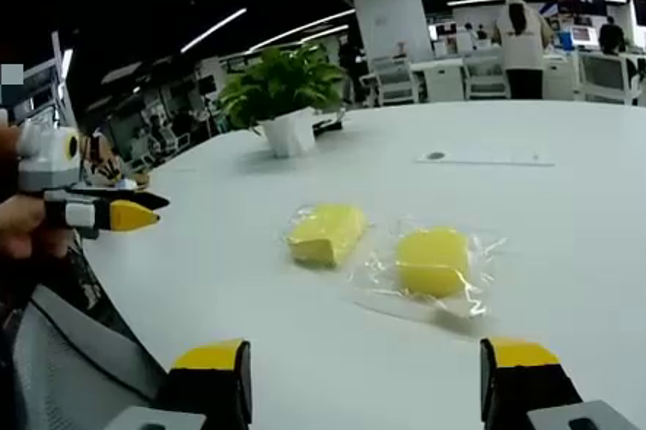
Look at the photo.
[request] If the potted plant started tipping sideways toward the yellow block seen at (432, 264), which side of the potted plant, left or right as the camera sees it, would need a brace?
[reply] right
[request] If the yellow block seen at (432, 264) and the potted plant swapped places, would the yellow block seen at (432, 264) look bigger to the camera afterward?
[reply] no
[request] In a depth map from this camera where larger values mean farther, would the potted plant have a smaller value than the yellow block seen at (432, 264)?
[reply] no
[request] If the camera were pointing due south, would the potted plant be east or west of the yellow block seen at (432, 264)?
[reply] east
